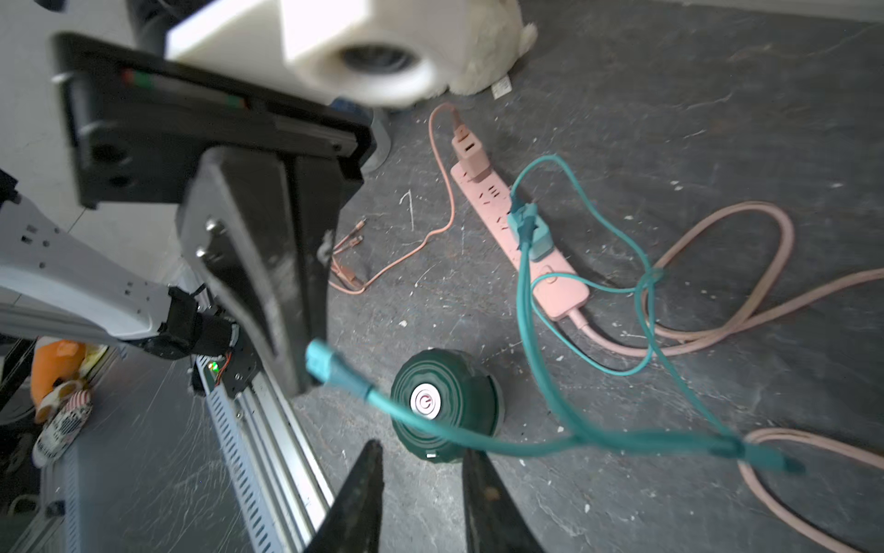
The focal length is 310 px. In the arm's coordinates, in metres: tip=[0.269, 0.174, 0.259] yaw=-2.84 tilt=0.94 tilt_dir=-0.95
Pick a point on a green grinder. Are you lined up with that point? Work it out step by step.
Green grinder: at (443, 385)
Where the gripper would land if lowered straight down: (527, 434)
Offset right in the image ≈ -0.046 m
Offset up in the image ≈ 0.033 m
Image right, in the arm's axes = (cos(yaw), sin(yaw)) = (cos(-2.84), sin(-2.84)) = (-0.955, -0.297)
Image up, in the arm's axes = (-sin(yaw), cos(yaw)) = (0.297, -0.955)
Move = offset right × image right + offset up × image up = -0.046 × (-0.955, -0.297) + 0.033 × (0.297, -0.955) = (0.054, -0.018) m
New position = tip + move = (0.269, 0.174) + (0.054, -0.018) = (0.323, 0.156) m
Length of the move = √(0.054² + (-0.018)²) = 0.057 m
Lined up (within 0.02 m)? 0.057 ≥ 0.02, so no
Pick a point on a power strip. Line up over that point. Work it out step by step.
Power strip: at (560, 294)
Where the gripper would land if lowered straight down: (527, 434)
Offset right in the image ≈ 0.049 m
Offset up in the image ≈ 0.119 m
Image right, in the arm's axes = (cos(yaw), sin(yaw)) = (cos(-2.84), sin(-2.84)) = (-0.955, -0.297)
Image up, in the arm's axes = (-sin(yaw), cos(yaw)) = (0.297, -0.955)
Move = offset right × image right + offset up × image up = 0.049 × (-0.955, -0.297) + 0.119 × (0.297, -0.955) = (-0.011, -0.128) m
New position = tip + move = (0.269, 0.174) + (-0.011, -0.128) = (0.258, 0.046) m
Length of the move = √((-0.011)² + (-0.128)²) = 0.128 m
Lined up to begin with (within 0.02 m)? 0.128 ≥ 0.02, so no
